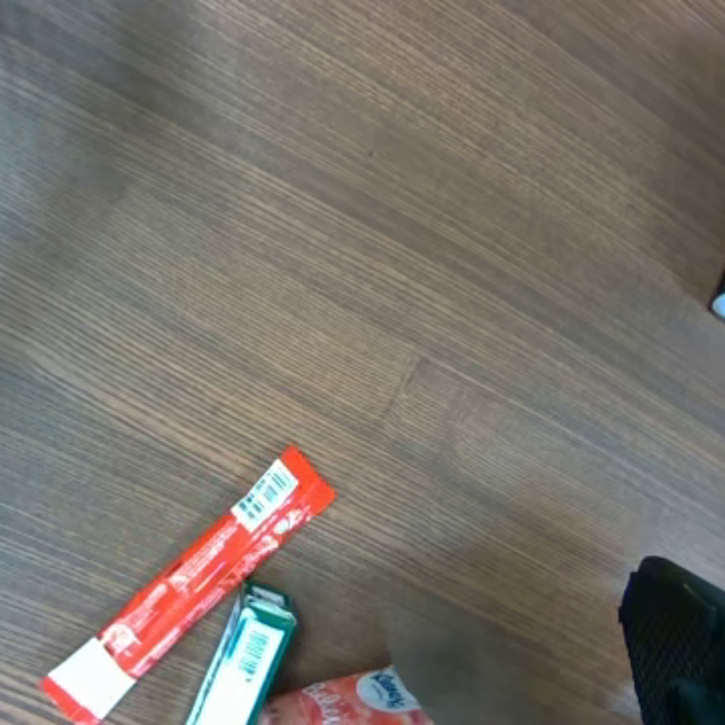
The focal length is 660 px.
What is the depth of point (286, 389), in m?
0.319
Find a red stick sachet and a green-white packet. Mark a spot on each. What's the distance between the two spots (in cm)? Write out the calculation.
Red stick sachet: at (196, 583), depth: about 30.3 cm
Green-white packet: at (248, 663), depth: about 28.0 cm
Offset across the image: about 3.8 cm
Depth offset = 30.3 - 28.0 = 2.3 cm
Total distance = sqrt(offset across the image^2 + depth offset^2) = sqrt(3.8^2 + 2.3^2) = 4.4 cm
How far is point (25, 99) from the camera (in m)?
0.292
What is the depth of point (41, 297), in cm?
29.4
